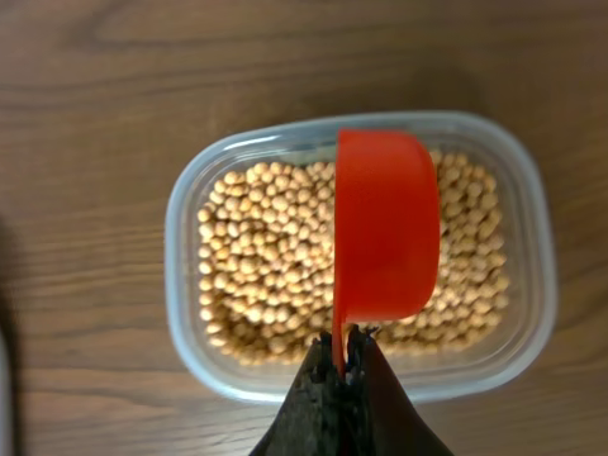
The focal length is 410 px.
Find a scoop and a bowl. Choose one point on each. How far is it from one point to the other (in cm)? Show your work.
Scoop: pixel (388, 194), depth ≈ 10.3 cm
Bowl: pixel (450, 374), depth ≈ 17.2 cm
Gap in the image plane ≈ 7.9 cm
Depth gap = 17.2 − 10.3 = 6.9 cm
Distance = √(gap in the image plane² + depth gap²) = √(7.9² + 6.9²) = 10.5 cm
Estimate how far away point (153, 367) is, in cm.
24.5
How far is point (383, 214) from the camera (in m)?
0.102
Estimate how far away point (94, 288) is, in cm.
25.2
